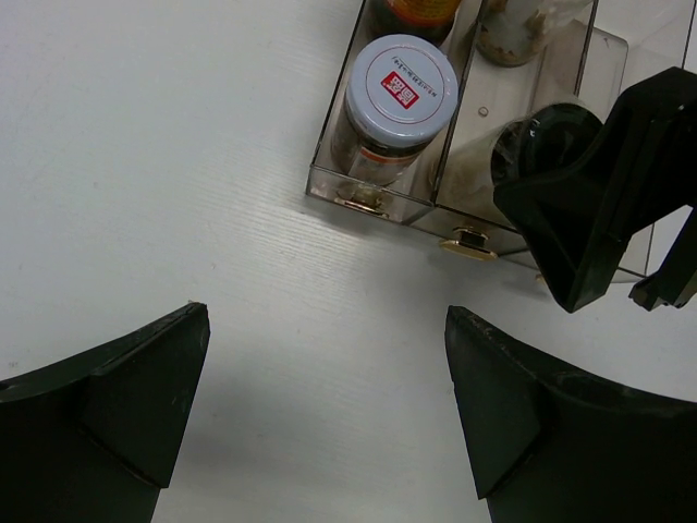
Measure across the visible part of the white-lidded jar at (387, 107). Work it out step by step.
Real size ≈ 5.7 cm
Opposite edges: (345, 95), (445, 125)
Size in the image = √((445 - 345)² + (125 - 95)²) = 104 px
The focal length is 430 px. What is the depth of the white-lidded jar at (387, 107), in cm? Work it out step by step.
Distance = focal length × real size / size in the image = 430 × 5.7 / 104 = 23.6 cm
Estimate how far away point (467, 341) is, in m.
0.12
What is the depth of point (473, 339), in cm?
11.8
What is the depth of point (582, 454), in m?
0.07
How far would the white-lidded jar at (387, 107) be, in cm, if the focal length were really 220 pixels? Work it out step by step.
Distance = focal length × real size / size in the image = 220 × 5.7 / 104 = 12.1 cm
